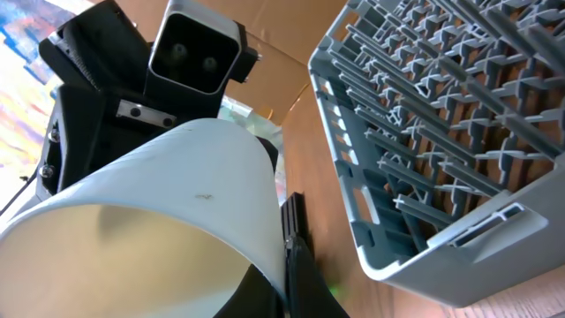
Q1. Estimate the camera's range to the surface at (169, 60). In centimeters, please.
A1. about 16.2 centimetres

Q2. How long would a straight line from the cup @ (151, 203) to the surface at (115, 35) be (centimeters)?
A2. about 20.6 centimetres

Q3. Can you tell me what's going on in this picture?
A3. A tilted close-up shows a black mechanical gripper by a white, rounded, cup-like object, with a grey dish rack on a brown wooden surface.

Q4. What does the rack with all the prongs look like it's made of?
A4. Grey plastic, it seems.

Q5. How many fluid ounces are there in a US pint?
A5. A US pint holds 16 US fluid ounces.

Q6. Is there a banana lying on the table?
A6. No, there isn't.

